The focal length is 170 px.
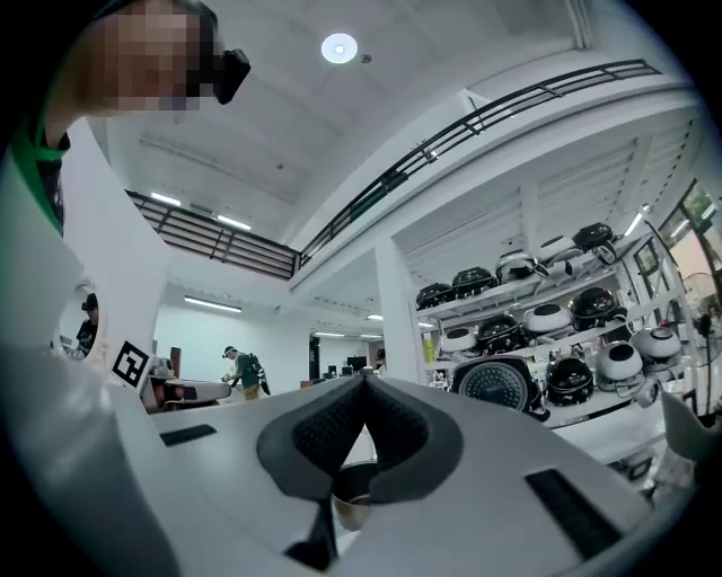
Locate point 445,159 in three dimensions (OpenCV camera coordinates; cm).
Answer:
(71.0, -120.5, 121.0)

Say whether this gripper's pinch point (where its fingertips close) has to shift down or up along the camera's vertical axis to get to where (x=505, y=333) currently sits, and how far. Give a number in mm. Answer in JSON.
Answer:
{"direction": "down", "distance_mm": 197}

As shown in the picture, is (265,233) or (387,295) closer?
(387,295)

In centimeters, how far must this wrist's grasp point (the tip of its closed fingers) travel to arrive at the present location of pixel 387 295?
141.9

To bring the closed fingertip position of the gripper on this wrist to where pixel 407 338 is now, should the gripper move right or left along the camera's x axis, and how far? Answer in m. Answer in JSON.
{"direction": "right", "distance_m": 0.345}

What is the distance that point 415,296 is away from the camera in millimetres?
1472

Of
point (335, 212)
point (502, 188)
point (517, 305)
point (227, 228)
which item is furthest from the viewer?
point (335, 212)

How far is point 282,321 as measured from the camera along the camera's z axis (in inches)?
167.54

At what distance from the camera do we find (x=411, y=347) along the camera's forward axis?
1306mm

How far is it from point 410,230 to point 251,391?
11.398 ft

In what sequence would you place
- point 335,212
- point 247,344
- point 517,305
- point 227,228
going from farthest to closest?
point 335,212 > point 247,344 > point 227,228 > point 517,305

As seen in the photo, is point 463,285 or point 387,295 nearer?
point 463,285

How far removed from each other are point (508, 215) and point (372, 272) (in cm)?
211.9

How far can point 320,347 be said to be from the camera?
6.099 meters

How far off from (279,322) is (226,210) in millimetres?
4416

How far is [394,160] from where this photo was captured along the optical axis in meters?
3.032

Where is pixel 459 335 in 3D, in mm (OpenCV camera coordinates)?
(711, 313, 1177)

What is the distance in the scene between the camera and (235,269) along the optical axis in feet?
8.954

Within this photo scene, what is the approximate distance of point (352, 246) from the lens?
6.761 ft

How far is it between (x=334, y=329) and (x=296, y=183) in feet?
16.052

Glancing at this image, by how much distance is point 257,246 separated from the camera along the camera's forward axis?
3.154 meters

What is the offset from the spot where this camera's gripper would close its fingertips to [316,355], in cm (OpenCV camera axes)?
(-182.2, 224.9, 591.6)

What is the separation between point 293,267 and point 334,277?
1772mm

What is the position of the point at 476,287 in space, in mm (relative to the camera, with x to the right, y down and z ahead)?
(759, -41, 1046)

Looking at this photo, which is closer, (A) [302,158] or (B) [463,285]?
(B) [463,285]

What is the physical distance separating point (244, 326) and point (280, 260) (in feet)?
5.935

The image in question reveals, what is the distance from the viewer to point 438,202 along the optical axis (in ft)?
4.312
